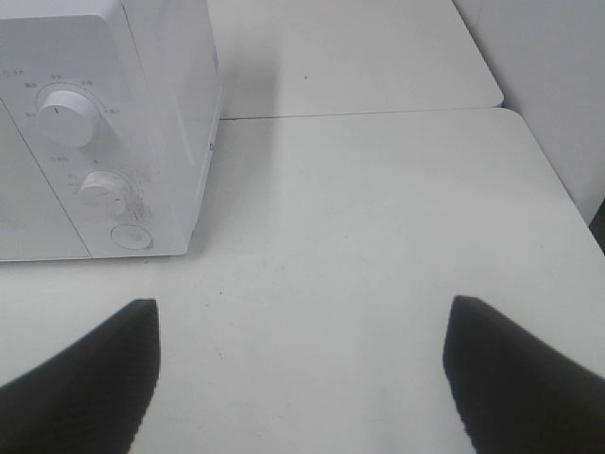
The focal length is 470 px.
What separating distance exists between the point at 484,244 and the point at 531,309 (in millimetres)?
79

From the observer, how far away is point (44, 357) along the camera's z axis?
41.0 cm

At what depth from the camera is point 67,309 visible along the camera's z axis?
0.44 m

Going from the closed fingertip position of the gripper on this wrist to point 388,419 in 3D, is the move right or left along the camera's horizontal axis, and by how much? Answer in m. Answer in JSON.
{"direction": "right", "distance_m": 0.065}

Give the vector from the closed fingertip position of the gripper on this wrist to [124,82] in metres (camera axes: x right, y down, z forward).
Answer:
(-0.120, -0.116, 0.200)

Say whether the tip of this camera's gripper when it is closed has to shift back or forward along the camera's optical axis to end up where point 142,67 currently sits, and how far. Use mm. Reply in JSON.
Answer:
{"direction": "forward", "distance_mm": 220}

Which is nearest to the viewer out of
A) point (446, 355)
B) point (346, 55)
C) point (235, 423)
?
point (446, 355)

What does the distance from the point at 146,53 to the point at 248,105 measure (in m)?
0.32

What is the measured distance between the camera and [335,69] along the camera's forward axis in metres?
0.72

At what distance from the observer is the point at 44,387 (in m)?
0.08

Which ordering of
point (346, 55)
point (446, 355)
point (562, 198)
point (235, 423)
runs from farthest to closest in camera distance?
point (346, 55) → point (562, 198) → point (235, 423) → point (446, 355)

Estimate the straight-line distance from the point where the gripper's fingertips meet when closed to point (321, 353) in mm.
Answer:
296

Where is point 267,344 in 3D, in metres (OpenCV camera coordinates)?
(-0.031, 0.117, 0.408)

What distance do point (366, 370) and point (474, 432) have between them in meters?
0.30

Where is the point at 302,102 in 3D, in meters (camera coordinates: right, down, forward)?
(0.001, -0.149, 0.660)

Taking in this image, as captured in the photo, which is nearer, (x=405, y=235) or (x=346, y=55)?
(x=405, y=235)

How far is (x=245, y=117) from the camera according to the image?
64.2 cm

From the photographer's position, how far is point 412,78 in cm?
69.4

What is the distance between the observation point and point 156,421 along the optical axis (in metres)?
0.37

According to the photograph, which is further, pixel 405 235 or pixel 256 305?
pixel 405 235

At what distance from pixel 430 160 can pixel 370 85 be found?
17.5 cm

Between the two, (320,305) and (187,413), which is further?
(320,305)

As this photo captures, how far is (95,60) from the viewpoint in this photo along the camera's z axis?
308 millimetres

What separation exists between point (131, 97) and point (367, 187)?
290 millimetres

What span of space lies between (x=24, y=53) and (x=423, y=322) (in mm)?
366

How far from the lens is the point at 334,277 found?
0.46 meters

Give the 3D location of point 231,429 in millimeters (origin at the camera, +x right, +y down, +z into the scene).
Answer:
(-54, 167, 362)
